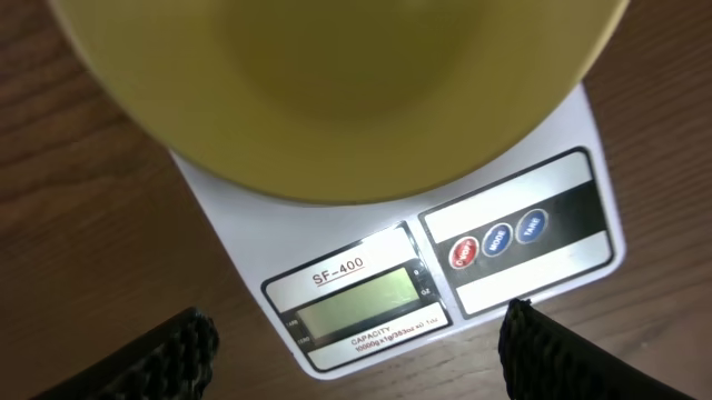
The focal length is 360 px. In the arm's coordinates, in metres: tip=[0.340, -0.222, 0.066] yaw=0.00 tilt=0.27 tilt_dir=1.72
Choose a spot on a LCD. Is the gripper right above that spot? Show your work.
LCD: pixel (362, 309)
Spot straight below the gripper: (362, 257)
Error right in the picture: about 0.000 m
Error up in the picture: about -0.025 m
Picture right, in the arm's axes = (cos(yaw), sin(yaw)) = (cos(0.00), sin(0.00)) = (1.000, 0.000)
Picture up, in the arm's axes = (-sin(yaw), cos(yaw)) = (0.000, 1.000)
Move = error right * picture right + error up * picture up = 0.000 * (1.000, 0.000) + (-0.025) * (0.000, 1.000) = (0.000, -0.025) m
New position = tip + move = (0.340, -0.222) + (0.000, -0.025) = (0.340, -0.247) m
Length of the move = sqrt(0.000^2 + (-0.025)^2) = 0.025 m
Lined up (within 0.02 m)? 0.025 >= 0.02, so no
